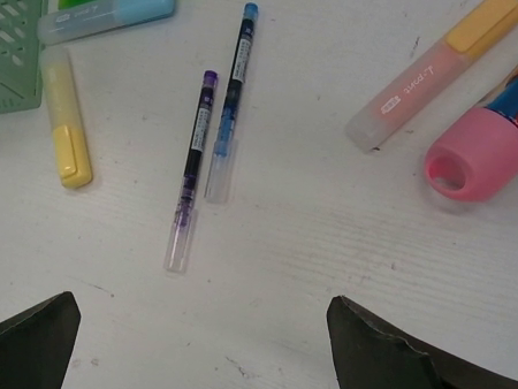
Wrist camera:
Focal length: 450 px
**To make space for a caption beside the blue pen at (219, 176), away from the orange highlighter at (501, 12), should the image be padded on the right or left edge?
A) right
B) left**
B

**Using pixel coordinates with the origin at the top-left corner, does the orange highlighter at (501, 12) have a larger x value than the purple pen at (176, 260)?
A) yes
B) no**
A

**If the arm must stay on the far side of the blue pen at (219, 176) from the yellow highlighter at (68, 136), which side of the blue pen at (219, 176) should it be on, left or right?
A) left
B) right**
B

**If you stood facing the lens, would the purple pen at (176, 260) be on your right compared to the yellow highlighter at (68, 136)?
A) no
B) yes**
A

